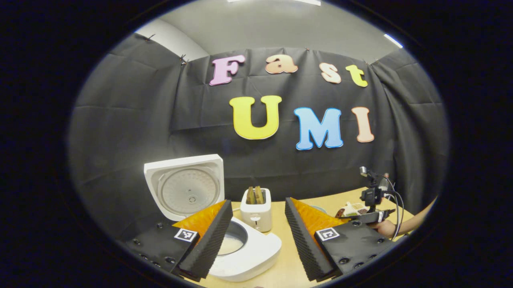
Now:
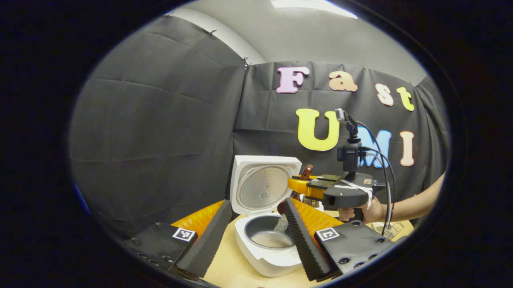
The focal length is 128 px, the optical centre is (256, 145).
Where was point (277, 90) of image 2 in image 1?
[210, 83]
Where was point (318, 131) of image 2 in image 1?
[255, 118]
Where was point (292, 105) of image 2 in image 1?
[226, 95]
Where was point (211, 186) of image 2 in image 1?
hidden
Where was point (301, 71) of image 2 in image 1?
[236, 59]
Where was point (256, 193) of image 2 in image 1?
[182, 199]
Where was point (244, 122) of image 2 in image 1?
[179, 122]
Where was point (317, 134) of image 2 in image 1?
[254, 122]
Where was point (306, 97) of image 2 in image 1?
[240, 85]
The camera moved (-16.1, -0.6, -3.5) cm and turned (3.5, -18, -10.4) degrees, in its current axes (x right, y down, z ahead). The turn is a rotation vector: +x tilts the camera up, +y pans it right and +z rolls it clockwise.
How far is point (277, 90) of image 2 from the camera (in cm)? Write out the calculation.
In image 1: (210, 83)
Lens distortion: too large to triangulate
Depth ≈ 101.2 cm
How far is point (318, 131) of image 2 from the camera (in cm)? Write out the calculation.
In image 1: (255, 118)
Lens distortion: too large to triangulate
Depth ≈ 86.8 cm
